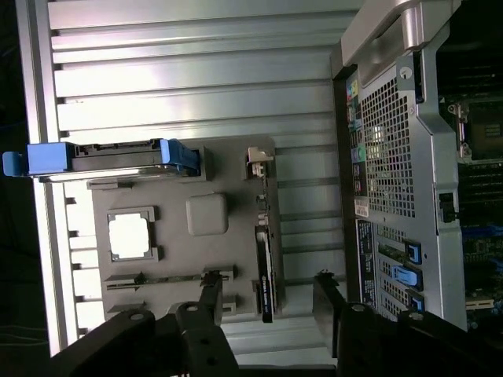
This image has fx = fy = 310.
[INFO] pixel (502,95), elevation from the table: 1.8 cm
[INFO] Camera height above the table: 37.1 cm
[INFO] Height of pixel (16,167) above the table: 16.5 cm
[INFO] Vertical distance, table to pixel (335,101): 1.5 cm
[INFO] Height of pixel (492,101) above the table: 1.8 cm
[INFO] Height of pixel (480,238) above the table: 1.6 cm
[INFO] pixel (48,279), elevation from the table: 0.0 cm
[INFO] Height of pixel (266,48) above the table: 0.0 cm
